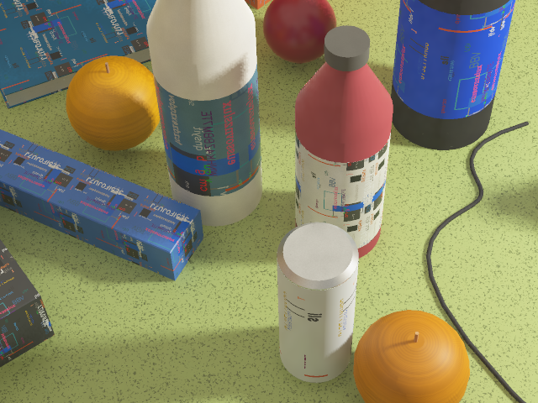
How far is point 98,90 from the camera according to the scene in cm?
86.1

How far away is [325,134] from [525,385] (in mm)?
237

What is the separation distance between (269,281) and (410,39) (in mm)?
220

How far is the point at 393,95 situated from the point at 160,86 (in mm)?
237

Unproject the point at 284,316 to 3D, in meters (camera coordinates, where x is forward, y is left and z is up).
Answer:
(0.721, -0.011, -0.079)

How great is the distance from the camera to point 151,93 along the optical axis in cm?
87.8

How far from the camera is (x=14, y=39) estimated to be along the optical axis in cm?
97.8

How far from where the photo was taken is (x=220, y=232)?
2.824ft

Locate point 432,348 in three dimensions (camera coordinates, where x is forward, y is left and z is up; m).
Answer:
(0.708, -0.109, -0.099)

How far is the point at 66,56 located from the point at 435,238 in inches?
14.69

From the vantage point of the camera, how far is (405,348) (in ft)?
2.322

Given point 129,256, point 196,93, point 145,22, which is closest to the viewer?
point 196,93

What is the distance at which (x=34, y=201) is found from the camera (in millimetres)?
845

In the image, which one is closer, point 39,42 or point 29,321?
point 29,321

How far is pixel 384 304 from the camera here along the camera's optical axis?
0.815 metres

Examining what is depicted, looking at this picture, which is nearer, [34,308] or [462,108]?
[34,308]

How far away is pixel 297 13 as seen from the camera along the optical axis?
36.39 inches

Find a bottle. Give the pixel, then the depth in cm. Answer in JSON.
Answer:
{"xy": [343, 141], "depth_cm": 72.4}
